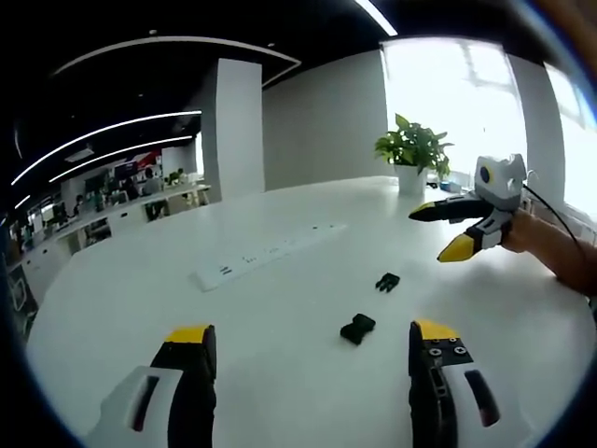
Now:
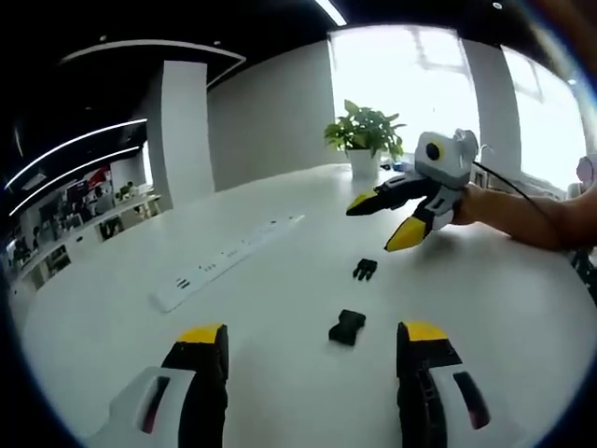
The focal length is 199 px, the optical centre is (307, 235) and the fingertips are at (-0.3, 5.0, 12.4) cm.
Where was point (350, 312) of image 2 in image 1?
[364, 316]
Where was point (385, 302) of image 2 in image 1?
[400, 314]
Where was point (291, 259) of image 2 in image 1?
[326, 264]
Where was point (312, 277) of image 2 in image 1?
[340, 282]
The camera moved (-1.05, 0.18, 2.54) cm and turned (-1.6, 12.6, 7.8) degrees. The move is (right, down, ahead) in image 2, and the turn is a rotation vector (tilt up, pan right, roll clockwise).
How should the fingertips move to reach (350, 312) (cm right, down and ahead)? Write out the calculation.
Same point in image 1: (364, 316)
Lens distortion: too large to triangulate
Estimated depth ≈ 14.9 cm
Right of the camera ≈ 3.5 cm
Down from the camera ≈ 6.2 cm
From the fingertips = (right, down, depth) - fingertips = (3.5, 6.2, 14.9) - (-0.3, 5.0, 12.4) = (3.8, 1.2, 2.5) cm
Would closing now pinch that exact spot? no
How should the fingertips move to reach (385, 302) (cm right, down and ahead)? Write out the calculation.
Same point in image 1: (400, 314)
Lens distortion: too large to triangulate
Estimated depth ≈ 16.1 cm
Right of the camera ≈ 7.0 cm
Down from the camera ≈ 6.1 cm
From the fingertips = (right, down, depth) - fingertips = (7.0, 6.1, 16.1) - (-0.3, 5.0, 12.4) = (7.3, 1.1, 3.7) cm
Would closing now pinch that exact spot? no
